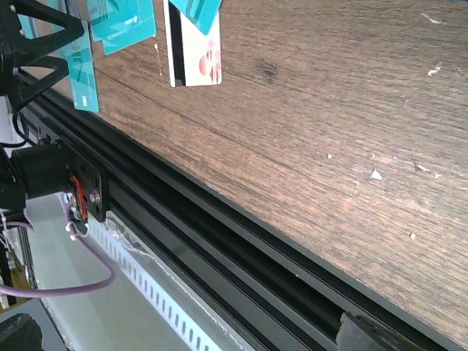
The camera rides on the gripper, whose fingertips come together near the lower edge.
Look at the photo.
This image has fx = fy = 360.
[request] Is the black frame rail at (279,296) right of the gripper or left of it?
[reply] right
[request] From the wrist cam's point of view, where is the card at (195,55) relative to the gripper's aim, horizontally and vertically (metres)?
[reply] 0.003 meters right, then 0.064 meters up
[request] What is the depth gap between the gripper fingertips and the black frame rail at (279,296), along the approach direction only (metres)?
[reply] about 0.115 meters
[request] What is the depth gap between the gripper fingertips and the card at (195,55), along the approach direction only (metres)?
[reply] about 0.182 meters
